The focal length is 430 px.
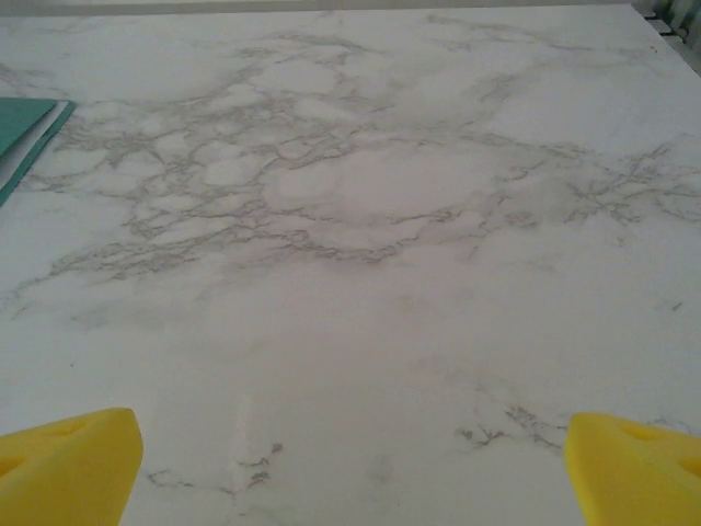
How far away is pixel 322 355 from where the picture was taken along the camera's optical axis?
0.169 meters

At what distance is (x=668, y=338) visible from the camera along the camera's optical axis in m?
0.173

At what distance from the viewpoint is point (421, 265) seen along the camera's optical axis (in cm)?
19.5

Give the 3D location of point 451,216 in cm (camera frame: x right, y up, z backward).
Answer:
(5.0, 2.5, -21.3)

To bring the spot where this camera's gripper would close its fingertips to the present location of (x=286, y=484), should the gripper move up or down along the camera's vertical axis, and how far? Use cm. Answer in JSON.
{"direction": "down", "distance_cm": 3.6}

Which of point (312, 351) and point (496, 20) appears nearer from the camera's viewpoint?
point (312, 351)

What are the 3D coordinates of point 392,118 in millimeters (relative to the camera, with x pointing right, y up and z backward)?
(26, 90, -263)

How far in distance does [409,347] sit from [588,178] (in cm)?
14.4

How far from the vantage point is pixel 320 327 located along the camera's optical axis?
17.7 centimetres

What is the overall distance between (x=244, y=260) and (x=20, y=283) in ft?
0.325

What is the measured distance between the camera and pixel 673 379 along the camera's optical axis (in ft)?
0.532

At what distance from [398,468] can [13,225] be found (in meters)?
0.215

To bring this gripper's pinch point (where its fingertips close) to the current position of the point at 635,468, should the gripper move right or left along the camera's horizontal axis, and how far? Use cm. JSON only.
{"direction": "right", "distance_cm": 4.7}

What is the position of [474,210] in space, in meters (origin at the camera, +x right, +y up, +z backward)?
(0.062, 0.028, -0.216)

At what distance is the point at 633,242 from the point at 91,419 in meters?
0.224

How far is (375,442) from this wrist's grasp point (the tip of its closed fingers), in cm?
6.2

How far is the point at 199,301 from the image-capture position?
18.4cm

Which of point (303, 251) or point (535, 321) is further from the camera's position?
point (303, 251)

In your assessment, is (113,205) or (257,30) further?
(257,30)

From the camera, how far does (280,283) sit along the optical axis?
190mm

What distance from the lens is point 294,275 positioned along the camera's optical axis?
19.2 cm

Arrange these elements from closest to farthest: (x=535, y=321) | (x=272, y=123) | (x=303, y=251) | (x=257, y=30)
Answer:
(x=535, y=321) < (x=303, y=251) < (x=272, y=123) < (x=257, y=30)

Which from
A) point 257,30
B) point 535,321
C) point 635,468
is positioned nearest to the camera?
point 635,468

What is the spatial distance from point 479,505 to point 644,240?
0.488 ft

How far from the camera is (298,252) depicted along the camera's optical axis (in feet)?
0.658

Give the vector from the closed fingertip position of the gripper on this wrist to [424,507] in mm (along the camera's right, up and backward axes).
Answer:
(23, -41, -44)

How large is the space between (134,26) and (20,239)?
0.731 feet
